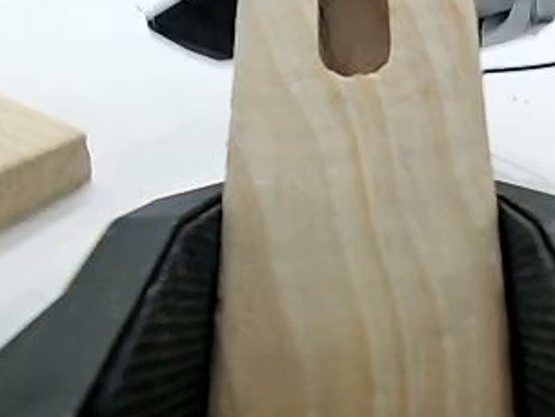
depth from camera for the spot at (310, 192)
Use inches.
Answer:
3.2
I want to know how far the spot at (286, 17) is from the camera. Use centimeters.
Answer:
8.6
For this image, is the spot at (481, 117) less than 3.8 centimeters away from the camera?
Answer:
no
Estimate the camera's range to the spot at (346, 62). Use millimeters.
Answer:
92
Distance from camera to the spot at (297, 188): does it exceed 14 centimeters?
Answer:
no
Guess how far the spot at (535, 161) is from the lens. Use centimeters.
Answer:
32.7
